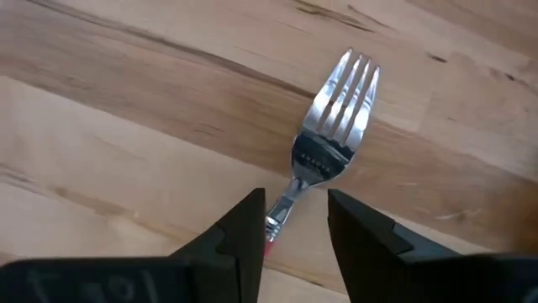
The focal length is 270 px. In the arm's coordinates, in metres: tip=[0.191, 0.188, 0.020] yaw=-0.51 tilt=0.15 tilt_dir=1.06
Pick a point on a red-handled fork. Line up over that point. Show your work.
Red-handled fork: at (324, 160)
Going straight down, the gripper lands at: (295, 177)
Offset right in the image: about 0.014 m
Offset up in the image: about 0.009 m
Image right, in the arm's axes = (cos(yaw), sin(yaw)) = (cos(-0.51), sin(-0.51)) = (0.873, -0.488)
Image up, in the arm's axes = (-sin(yaw), cos(yaw)) = (0.488, 0.873)
Move = offset right * image right + offset up * image up = 0.014 * (0.873, -0.488) + 0.009 * (0.488, 0.873) = (0.017, 0.001) m
Goal = tip + move = (0.191, 0.188) + (0.017, 0.001) = (0.208, 0.189) m
Length of the move = sqrt(0.017^2 + 0.001^2) = 0.017 m
Lined up before moving (within 0.02 m)? 0.017 < 0.02, so yes
